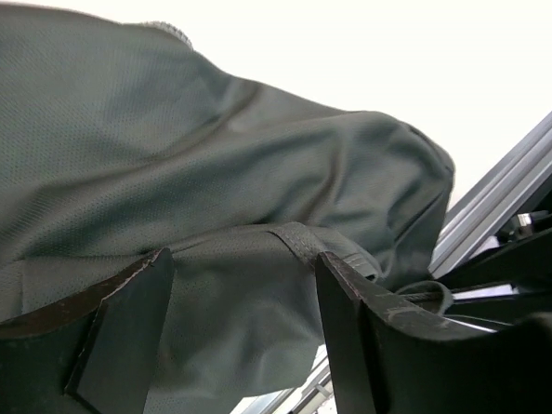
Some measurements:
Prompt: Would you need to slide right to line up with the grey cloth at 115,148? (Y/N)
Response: N.

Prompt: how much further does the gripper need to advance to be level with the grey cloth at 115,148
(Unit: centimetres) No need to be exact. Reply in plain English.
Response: Counting only the direction the gripper points, the grey cloth at 115,148 is ahead of the jaw tips by 4 centimetres.

